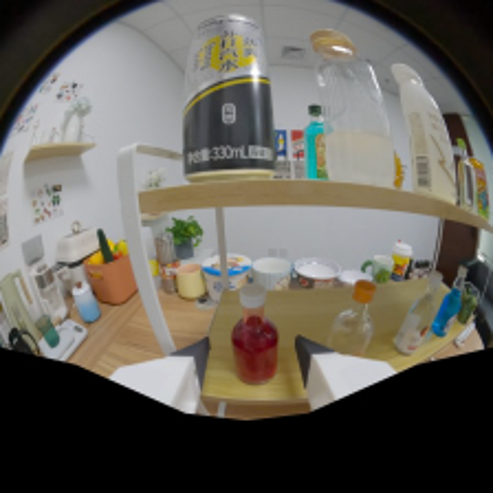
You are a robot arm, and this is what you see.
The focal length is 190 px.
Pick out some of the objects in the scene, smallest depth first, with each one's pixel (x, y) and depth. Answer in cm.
1. clear glass bottle: [351, 333]; 12.3 cm
2. red liquid bottle: [254, 340]; 12.5 cm
3. teal green bottle: [313, 135]; 18.1 cm
4. orange basket: [113, 282]; 47.6 cm
5. white ceramic bowl: [274, 274]; 50.8 cm
6. yellow cup: [190, 285]; 54.0 cm
7. white ceramic bowl: [353, 276]; 59.5 cm
8. green potted plant: [188, 234]; 127.9 cm

